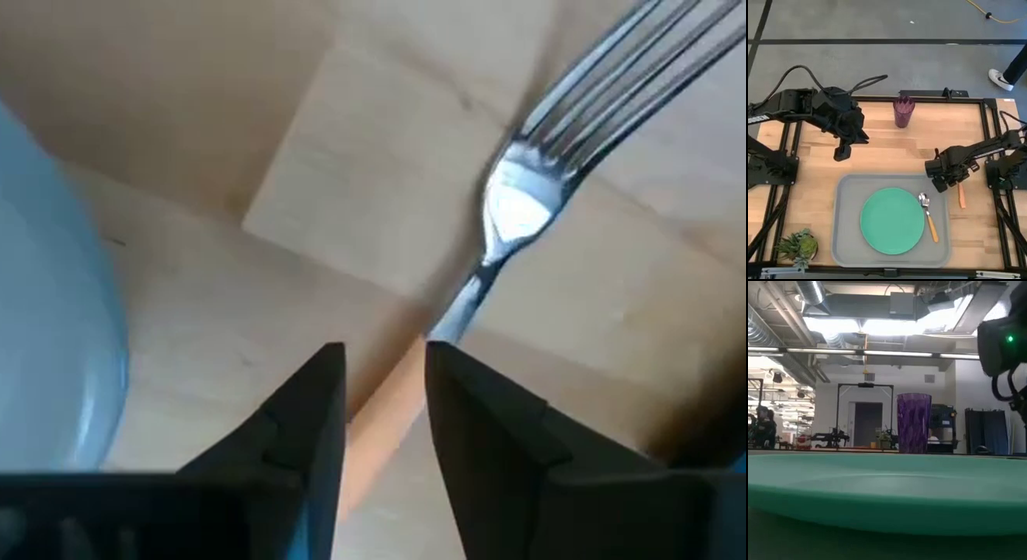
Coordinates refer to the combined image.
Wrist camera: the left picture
left/right shift for the fork at (583, 116) ... 4.6 centimeters to the right
gripper-frame up/down to the fork at (583, 116) ... 5.0 centimeters up
forward distance from the fingertips along the gripper's axis to the fork at (583, 116) ... 3.1 centimeters
